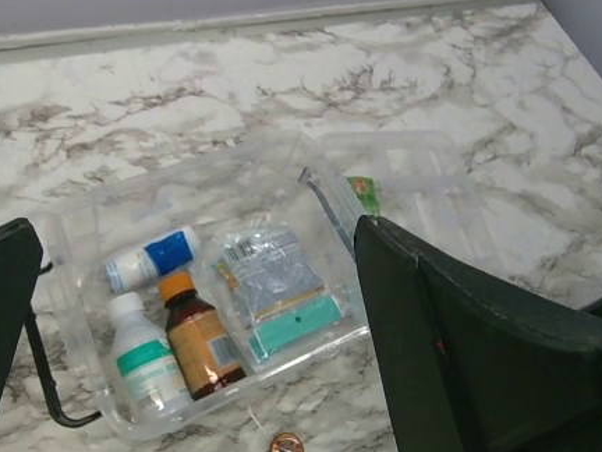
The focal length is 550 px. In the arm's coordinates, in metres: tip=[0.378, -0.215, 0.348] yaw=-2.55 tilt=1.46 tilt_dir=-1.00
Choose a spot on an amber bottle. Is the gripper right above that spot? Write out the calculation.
Amber bottle: at (204, 348)
Where the gripper would land: (156, 409)
Offset right in the image ≈ 0.033 m
Offset up in the image ≈ 0.043 m
Image right, in the arm's axes = (cos(yaw), sin(yaw)) = (cos(-2.55), sin(-2.55)) = (-0.830, -0.558)
Image up, in the arm's axes = (-sin(yaw), cos(yaw)) = (0.558, -0.830)
Move = offset right × image right + offset up × image up = 0.033 × (-0.830, -0.558) + 0.043 × (0.558, -0.830) = (-0.003, -0.054) m
New position = tip + move = (0.378, -0.215) + (-0.003, -0.054) = (0.375, -0.269) m
Distance to move = √((-0.003)² + (-0.054)²) = 0.054 m
Lined up (within 0.02 m)? 0.054 ≥ 0.02, so no
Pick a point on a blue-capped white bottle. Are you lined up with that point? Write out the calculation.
Blue-capped white bottle: at (138, 265)
Where the gripper would land: (156, 409)
Offset right in the image ≈ -0.020 m
Offset up in the image ≈ 0.111 m
Image right, in the arm's axes = (cos(yaw), sin(yaw)) = (cos(-2.55), sin(-2.55)) = (-0.830, -0.558)
Image up, in the arm's axes = (-sin(yaw), cos(yaw)) = (0.558, -0.830)
Move = offset right × image right + offset up × image up = -0.020 × (-0.830, -0.558) + 0.111 × (0.558, -0.830) = (0.079, -0.081) m
New position = tip + move = (0.378, -0.215) + (0.079, -0.081) = (0.457, -0.296) m
Distance to move = √(0.079² + (-0.081)²) = 0.113 m
Lined up (within 0.02 m)? 0.113 ≥ 0.02, so no
